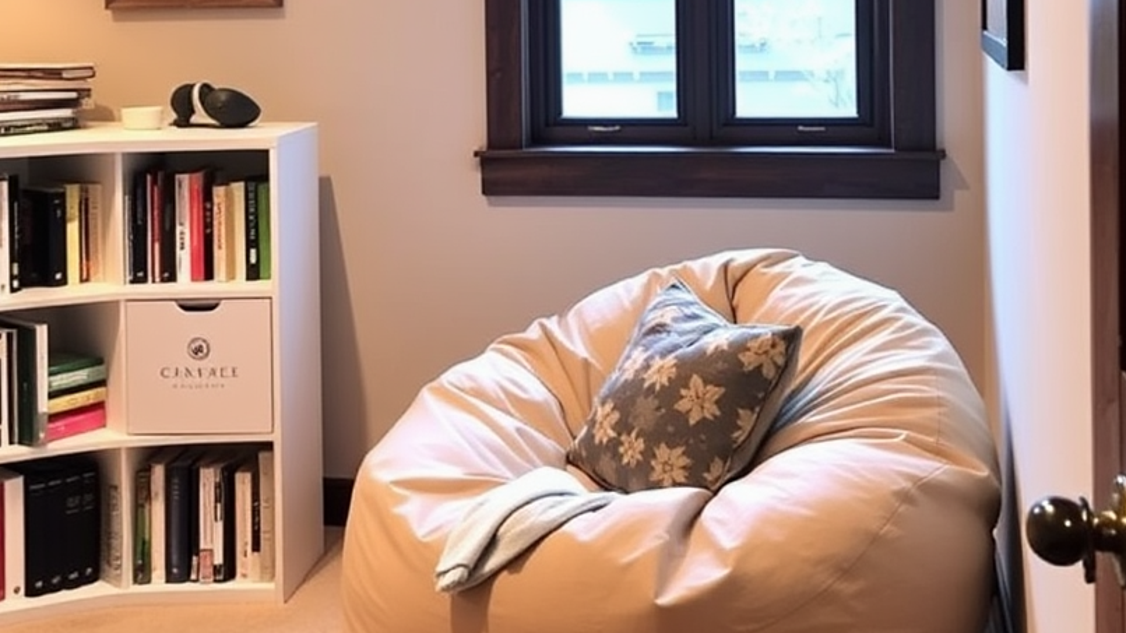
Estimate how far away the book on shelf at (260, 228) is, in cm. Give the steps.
Edge pixels: (258, 178), (258, 280)
True span ≈ 22.5 cm
Apparent span = 280 − 178 = 102 px
Focal length ≈ 1770 px
Distance from the camera = focal length × true span / apparent span = 1770 × 22.5 / 102 = 390.4 cm
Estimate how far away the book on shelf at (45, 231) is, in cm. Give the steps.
Edge pixels: (41, 188), (42, 287)
True span ≈ 21.8 cm
Apparent span = √((42 − 41)² + (287 − 188)²) = 99 px
Distance from the camera = focal length × true span / apparent span = 1770 × 21.8 / 99 = 389.8 cm
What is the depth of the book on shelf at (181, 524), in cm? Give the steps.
Edge pixels: (182, 452), (176, 583)
True span ≈ 29.0 cm
Apparent span = √((182 − 176)² + (583 − 452)²) = 131 px
Distance from the camera = focal length × true span / apparent span = 1770 × 29.0 / 131 = 391.8 cm
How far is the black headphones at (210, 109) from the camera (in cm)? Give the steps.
Edge pixels: (170, 103), (260, 108)
True span ≈ 20.7 cm
Apparent span = √((260 − 170)² + (108 − 103)²) = 90 px
Distance from the camera = focal length × true span / apparent span = 1770 × 20.7 / 90 = 407.1 cm
